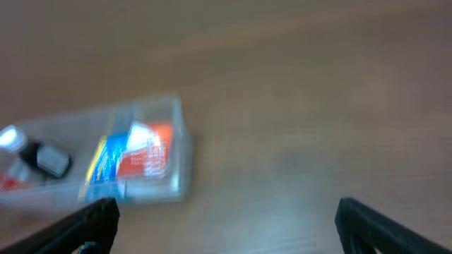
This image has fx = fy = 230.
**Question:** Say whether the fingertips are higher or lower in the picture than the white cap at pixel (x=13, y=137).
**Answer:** Lower.

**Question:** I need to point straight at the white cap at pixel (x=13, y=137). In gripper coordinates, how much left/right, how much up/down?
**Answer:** 336 millimetres to the left, 95 millimetres down.

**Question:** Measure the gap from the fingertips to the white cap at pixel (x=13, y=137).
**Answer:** 426 millimetres.

